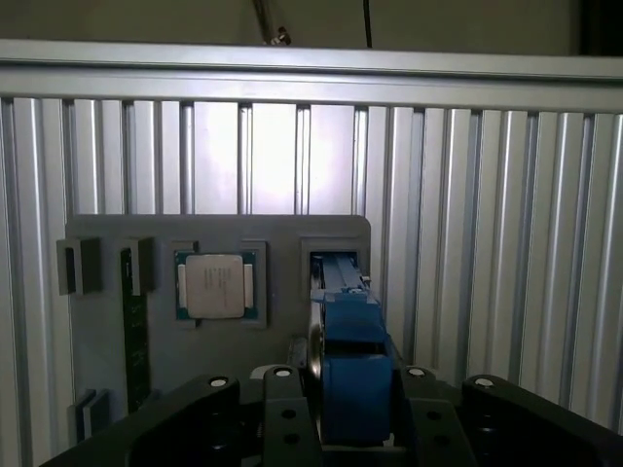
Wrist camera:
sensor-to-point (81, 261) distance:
0.236 m
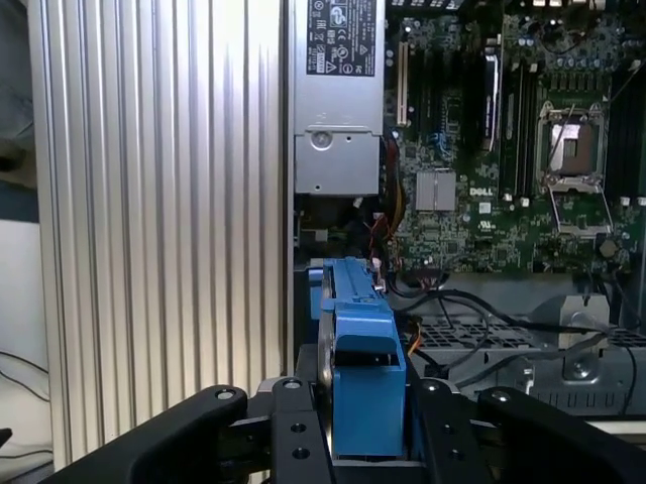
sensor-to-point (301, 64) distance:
0.289 m
